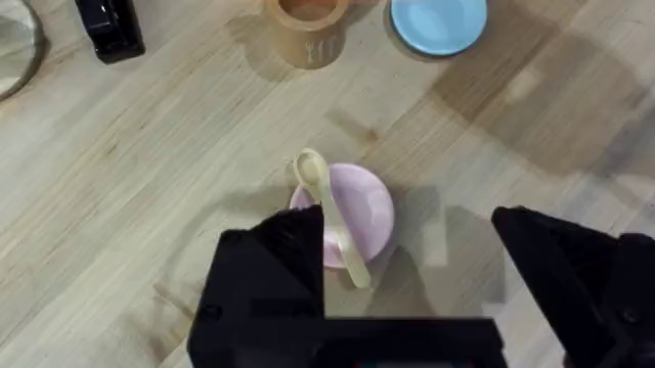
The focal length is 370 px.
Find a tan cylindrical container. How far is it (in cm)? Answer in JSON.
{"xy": [317, 35], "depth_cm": 26.2}
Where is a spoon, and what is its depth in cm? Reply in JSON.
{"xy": [310, 165], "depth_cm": 28.3}
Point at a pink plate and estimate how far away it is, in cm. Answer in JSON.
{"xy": [360, 193], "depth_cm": 29.1}
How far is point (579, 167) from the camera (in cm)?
30.5
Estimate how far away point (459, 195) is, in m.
0.299
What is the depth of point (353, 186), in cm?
29.1
